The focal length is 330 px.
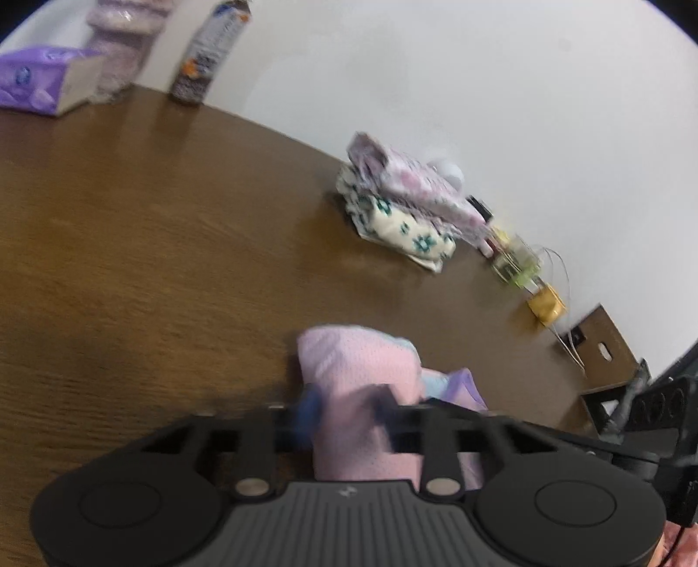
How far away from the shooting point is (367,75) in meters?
0.467

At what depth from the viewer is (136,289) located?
0.158 metres

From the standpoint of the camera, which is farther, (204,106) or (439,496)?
(204,106)

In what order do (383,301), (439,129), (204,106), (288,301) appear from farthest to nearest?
(439,129) → (204,106) → (383,301) → (288,301)

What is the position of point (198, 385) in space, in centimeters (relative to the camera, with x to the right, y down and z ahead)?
(-7.6, 3.5, 14.9)

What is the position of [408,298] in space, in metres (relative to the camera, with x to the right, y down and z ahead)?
(0.065, -0.019, 0.349)

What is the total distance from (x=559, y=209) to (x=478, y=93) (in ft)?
1.695

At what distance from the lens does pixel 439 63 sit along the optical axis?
464 mm

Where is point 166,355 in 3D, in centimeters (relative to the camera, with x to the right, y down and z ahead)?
(-9.4, 2.1, 14.7)

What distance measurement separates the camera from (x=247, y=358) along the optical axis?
17.8cm

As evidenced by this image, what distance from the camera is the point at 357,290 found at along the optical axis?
11.74 inches

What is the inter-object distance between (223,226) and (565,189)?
98.2cm

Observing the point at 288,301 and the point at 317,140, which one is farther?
the point at 317,140

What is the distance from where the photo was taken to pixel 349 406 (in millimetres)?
151

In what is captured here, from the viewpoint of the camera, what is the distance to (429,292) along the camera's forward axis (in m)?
0.397

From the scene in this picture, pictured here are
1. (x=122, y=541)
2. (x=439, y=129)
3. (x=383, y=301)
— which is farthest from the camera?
(x=439, y=129)

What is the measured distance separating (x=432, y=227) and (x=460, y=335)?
0.147 m

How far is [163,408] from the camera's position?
0.129 meters

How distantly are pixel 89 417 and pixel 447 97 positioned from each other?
71.6cm

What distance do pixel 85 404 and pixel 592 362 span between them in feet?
5.004

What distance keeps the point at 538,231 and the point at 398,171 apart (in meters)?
0.785

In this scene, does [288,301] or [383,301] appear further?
[383,301]

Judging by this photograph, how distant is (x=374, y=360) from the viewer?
0.169m
